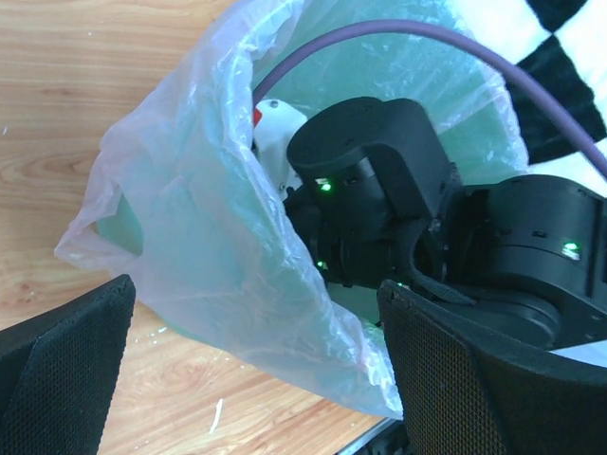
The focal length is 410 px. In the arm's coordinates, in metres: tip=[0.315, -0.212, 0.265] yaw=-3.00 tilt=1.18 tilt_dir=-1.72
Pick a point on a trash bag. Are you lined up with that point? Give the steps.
Trash bag: at (181, 225)
Spot straight below the gripper: (188, 290)
Error right in the image ≈ -0.012 m
Error up in the image ≈ 0.027 m
Image right, in the arm's axes = (cos(yaw), sin(yaw)) = (cos(-3.00), sin(-3.00)) = (-0.990, -0.141)
Image up, in the arm's axes = (-sin(yaw), cos(yaw)) = (0.141, -0.990)
Move = error right × image right + error up × image up = -0.012 × (-0.990, -0.141) + 0.027 × (0.141, -0.990) = (0.016, -0.025) m
Target = tip + move = (0.315, -0.212) + (0.016, -0.025) = (0.331, -0.237) m
Distance to move = √(0.016² + (-0.025)²) = 0.030 m
Lined up (within 0.02 m)? 0.030 ≥ 0.02, so no
